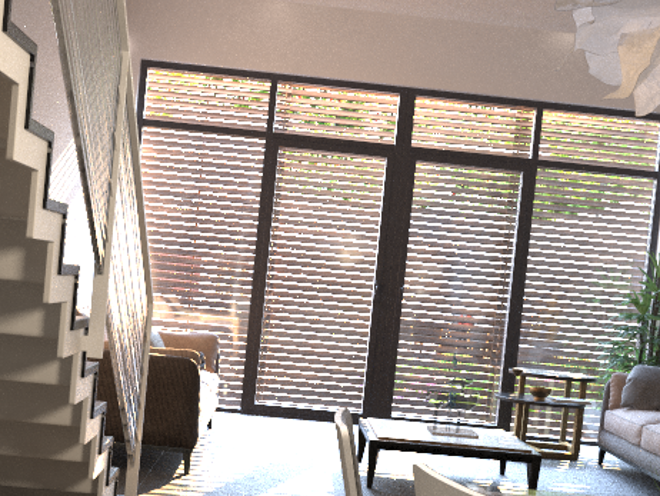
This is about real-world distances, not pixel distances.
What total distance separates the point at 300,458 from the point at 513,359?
3032 mm

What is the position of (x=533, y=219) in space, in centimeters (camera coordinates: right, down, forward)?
(177, -24, 1099)

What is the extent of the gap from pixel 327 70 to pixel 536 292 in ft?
8.57

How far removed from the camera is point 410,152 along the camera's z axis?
35.8 feet

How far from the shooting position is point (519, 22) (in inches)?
406

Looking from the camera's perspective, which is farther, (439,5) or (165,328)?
(165,328)

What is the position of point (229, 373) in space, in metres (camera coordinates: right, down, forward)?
(-0.87, 1.09, 10.87)

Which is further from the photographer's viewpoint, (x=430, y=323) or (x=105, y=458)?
(x=430, y=323)

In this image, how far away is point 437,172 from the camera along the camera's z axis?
11.0 meters

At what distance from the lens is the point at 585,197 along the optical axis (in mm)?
11006

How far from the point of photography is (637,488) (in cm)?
856

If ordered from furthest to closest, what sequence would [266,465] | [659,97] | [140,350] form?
[266,465], [140,350], [659,97]

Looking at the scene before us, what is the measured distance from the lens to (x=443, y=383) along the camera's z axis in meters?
10.9

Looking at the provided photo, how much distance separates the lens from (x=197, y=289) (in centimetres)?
1088

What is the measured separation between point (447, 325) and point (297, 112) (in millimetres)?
2239

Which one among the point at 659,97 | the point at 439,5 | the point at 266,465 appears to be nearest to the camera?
the point at 659,97

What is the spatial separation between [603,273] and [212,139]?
3.58 m

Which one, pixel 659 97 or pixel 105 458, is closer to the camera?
pixel 659 97

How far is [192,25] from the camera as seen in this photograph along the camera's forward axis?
10750 mm

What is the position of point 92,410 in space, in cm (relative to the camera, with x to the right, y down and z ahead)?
(-84, 57, 443)

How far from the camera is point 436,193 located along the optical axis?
10968 mm

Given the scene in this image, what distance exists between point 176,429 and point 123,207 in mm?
3133

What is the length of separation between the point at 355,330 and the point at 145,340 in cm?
552
